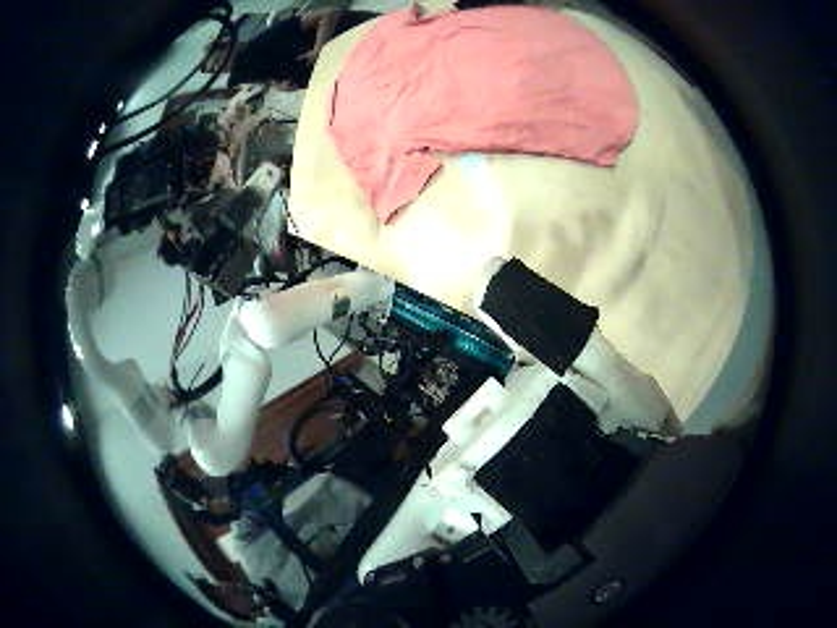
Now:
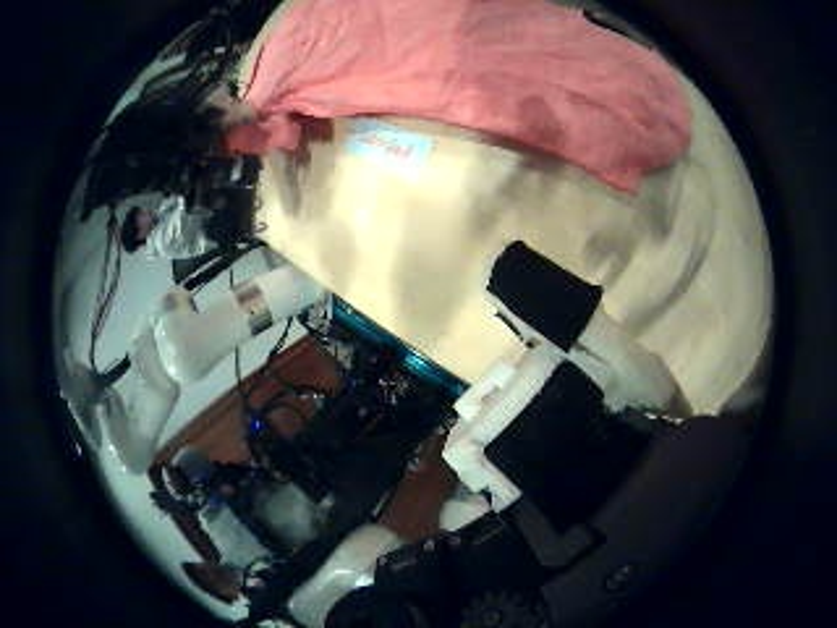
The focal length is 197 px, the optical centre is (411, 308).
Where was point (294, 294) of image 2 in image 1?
[366, 290]
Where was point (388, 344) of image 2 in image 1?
[441, 330]
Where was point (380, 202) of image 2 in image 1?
[448, 215]
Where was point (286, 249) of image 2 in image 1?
[360, 256]
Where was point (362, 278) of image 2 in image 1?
[431, 267]
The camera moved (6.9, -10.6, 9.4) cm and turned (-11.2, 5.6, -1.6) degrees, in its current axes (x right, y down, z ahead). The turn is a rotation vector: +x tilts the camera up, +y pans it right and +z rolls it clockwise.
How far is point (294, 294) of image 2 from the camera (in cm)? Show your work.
Match in image 1: (366, 290)
Lens distortion: too large to triangulate
Depth ≈ 32.5 cm
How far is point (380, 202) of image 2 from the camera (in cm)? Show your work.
Match in image 1: (448, 215)
Lens distortion: too large to triangulate
Depth ≈ 18.3 cm
